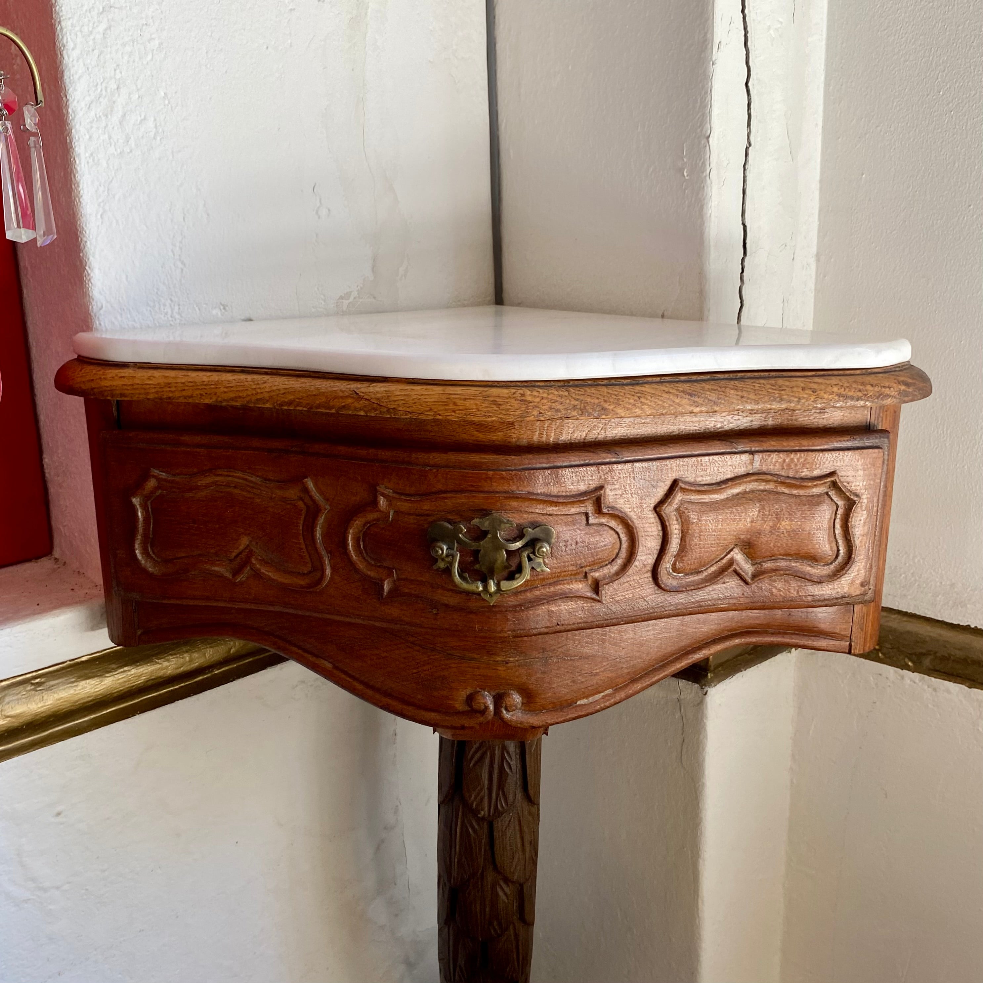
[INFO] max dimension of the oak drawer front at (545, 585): 47 cm
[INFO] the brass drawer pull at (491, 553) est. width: 7 cm
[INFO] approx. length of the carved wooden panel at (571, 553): 17 cm
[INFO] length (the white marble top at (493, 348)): 52 cm
